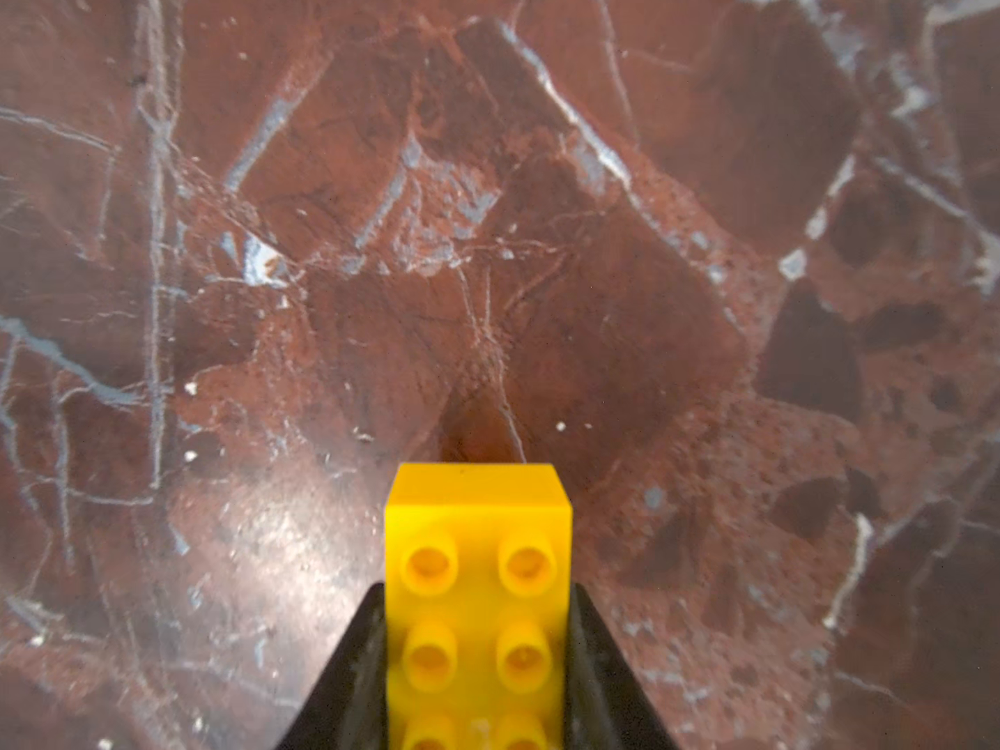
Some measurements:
Straight-line range from the fingertips to the long yellow lego brick @ (478, 564): 2 centimeters.
